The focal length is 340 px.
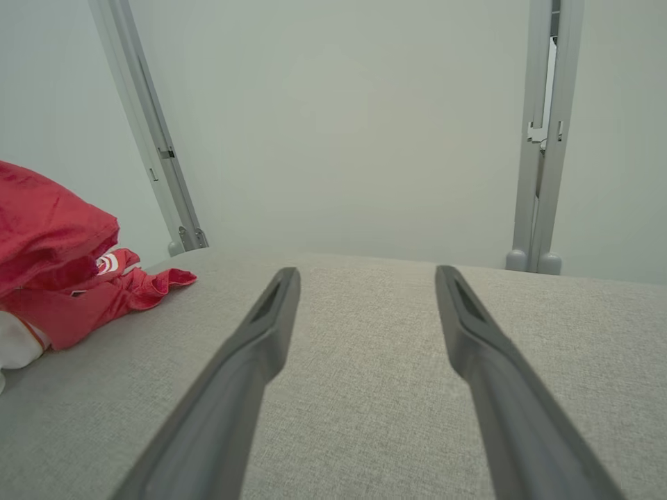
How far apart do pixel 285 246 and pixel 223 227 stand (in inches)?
9.33

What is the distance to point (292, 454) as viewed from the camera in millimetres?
234

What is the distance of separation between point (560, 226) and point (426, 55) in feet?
1.39

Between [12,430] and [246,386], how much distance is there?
0.37m

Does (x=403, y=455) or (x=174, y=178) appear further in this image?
(x=174, y=178)

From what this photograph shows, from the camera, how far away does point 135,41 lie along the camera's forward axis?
36.64 inches

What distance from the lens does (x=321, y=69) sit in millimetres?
752

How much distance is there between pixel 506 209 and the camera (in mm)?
687

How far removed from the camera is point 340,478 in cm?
21.3

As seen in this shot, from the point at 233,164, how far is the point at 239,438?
1.00 m

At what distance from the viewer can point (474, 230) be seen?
73.8cm

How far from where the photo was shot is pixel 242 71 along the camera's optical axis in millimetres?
849

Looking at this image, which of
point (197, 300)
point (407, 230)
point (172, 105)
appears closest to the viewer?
point (197, 300)

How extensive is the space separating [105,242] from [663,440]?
0.50 meters

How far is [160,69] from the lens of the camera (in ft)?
3.18

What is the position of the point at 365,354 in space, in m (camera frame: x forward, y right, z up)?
(0.304, 0.029, -0.093)

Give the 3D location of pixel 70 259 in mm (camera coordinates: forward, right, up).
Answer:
(336, -249, -9)

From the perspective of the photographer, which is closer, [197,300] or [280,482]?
[280,482]

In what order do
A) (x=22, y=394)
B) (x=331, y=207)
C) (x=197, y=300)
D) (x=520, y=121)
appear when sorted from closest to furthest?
(x=22, y=394) → (x=197, y=300) → (x=520, y=121) → (x=331, y=207)

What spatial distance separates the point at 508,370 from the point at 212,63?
1.01 m

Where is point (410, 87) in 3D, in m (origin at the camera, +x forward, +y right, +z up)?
(0.680, 0.157, 0.327)

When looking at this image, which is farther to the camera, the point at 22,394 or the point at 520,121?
the point at 520,121

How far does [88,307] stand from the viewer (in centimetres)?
39.5
